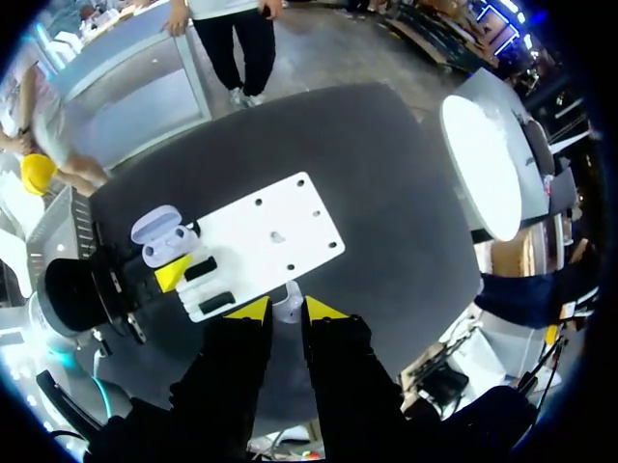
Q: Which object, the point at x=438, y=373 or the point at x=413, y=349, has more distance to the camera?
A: the point at x=438, y=373
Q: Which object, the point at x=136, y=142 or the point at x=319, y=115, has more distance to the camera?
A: the point at x=136, y=142
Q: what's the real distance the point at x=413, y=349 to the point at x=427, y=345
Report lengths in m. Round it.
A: about 0.04 metres
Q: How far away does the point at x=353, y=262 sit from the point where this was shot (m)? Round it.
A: about 0.35 metres
